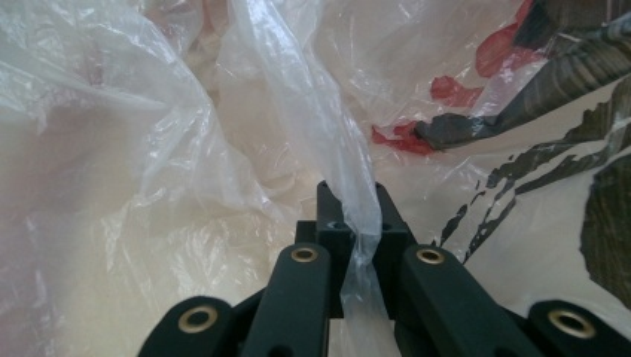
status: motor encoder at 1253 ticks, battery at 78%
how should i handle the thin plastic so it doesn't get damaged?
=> grip it gently and don't yank
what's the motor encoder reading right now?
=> 1253 ticks
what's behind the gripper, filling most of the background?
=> crumpled, see-through plastic
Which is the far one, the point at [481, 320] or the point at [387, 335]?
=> The point at [387, 335].
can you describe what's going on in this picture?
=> a black gripper with brass-coloured rings at its joints is closed around a twisted strip of clear plastic. crinkly see-through plastic fills most of the view, and there are dark and red printed shapes toward the upper right.
